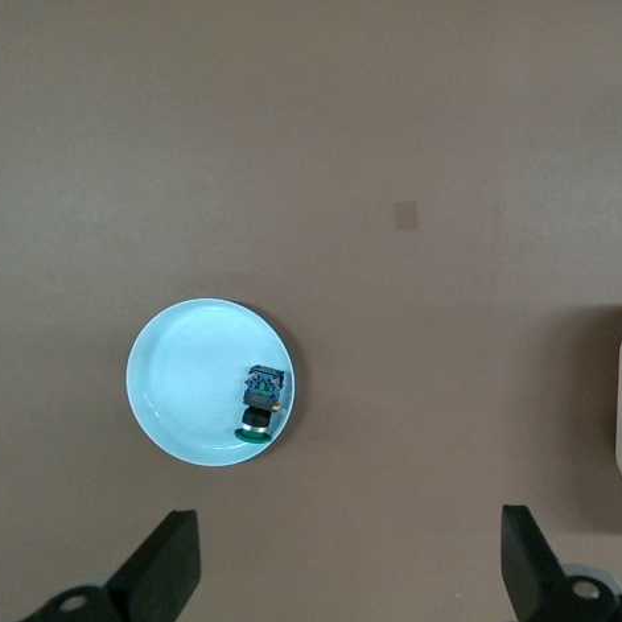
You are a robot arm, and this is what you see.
Q1. Would shoving the light blue plate at pixel (177, 411) rightward bring it closer to the middle of the picture?
A1. yes

Q2. If this photo were printed as a transparency, would the light blue plate at pixel (177, 411) appear on the left or right when viewed face-up?
A2. left

